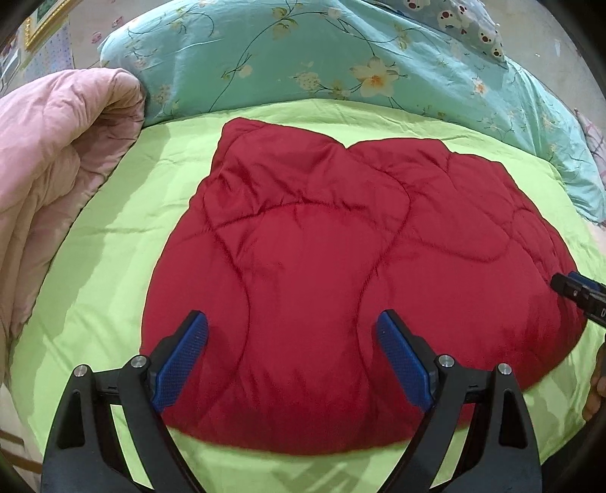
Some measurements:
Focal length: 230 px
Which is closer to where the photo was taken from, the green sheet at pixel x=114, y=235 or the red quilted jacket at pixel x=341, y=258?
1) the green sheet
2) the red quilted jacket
2
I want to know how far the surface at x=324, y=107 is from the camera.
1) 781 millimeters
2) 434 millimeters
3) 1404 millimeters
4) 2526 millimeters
2
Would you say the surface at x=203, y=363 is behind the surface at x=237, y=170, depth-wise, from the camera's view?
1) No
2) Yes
1
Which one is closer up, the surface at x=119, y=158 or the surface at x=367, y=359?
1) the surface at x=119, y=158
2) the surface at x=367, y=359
2
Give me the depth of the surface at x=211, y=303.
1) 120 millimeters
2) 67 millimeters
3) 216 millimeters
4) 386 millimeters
1
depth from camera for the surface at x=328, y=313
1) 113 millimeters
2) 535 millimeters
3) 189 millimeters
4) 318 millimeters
1
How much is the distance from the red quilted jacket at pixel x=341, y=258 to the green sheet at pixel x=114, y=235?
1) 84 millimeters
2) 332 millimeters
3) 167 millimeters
2
